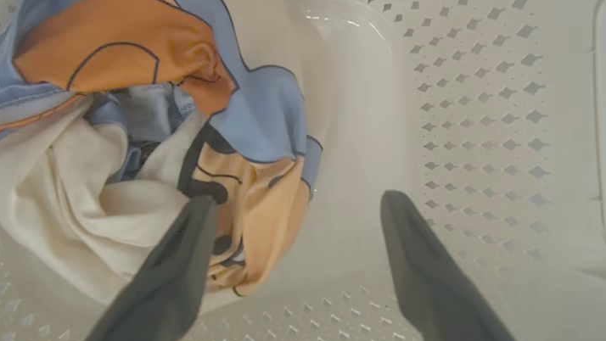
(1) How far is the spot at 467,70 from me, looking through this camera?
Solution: 0.180 m
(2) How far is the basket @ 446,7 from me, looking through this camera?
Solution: 0.174 m
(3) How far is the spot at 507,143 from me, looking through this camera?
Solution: 0.168 m
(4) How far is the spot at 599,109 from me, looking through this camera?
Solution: 0.128 m
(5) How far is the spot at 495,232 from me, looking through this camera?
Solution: 0.176 m
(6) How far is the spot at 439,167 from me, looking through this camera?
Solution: 0.203 m
